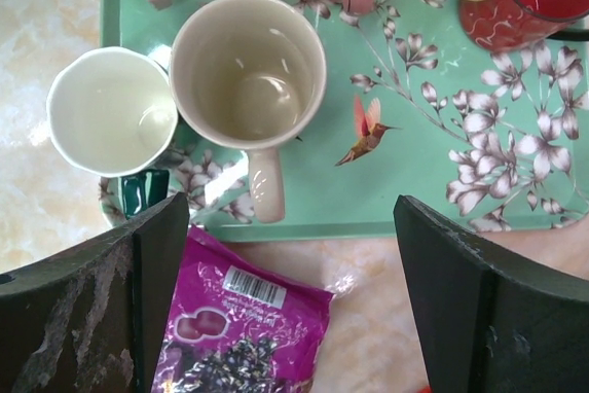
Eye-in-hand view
Depth-wise, along the approach, the tray at pixel (490, 143) lies in front of the fingers by 17 cm.
Counting only the direction the gripper points, the mug at pixel (248, 71) is ahead of the jaw tips by 19 cm.
Right now, the purple packet at pixel (246, 328) is 19 cm from the gripper tips.
